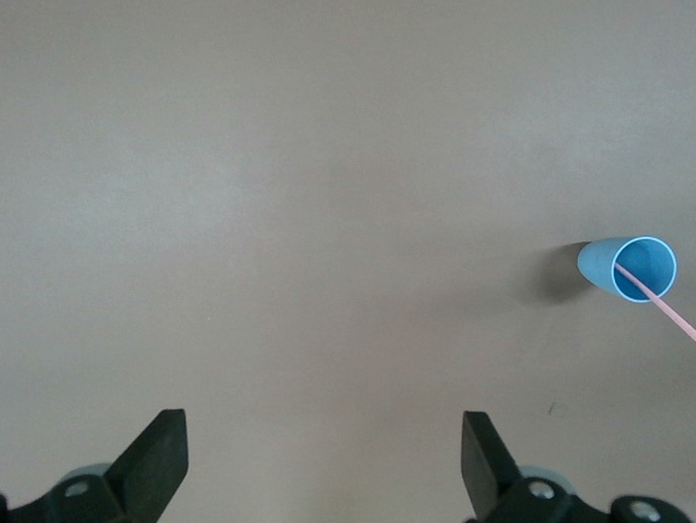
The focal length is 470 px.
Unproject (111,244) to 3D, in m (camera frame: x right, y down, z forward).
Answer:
(-0.313, -0.022, 0.620)

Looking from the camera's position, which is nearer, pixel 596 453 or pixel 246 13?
pixel 246 13

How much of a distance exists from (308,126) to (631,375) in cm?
56.8

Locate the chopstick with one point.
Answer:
[684,327]

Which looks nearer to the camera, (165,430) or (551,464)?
(165,430)

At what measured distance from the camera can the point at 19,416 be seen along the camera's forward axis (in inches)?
25.20

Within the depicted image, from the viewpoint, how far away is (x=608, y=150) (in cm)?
62.2

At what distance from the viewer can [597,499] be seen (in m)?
0.67

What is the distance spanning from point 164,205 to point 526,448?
23.77 inches

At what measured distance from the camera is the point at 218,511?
26.01 inches

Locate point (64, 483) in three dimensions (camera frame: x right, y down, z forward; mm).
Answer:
(-66, 52, 109)

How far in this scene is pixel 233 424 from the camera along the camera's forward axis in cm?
64.8

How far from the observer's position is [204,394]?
25.32 inches

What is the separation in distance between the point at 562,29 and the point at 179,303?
0.62 metres

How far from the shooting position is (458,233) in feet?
2.06

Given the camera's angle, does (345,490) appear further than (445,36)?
Yes

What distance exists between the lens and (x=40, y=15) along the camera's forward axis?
0.59 metres

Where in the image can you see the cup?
[630,266]

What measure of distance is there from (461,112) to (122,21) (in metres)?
0.45
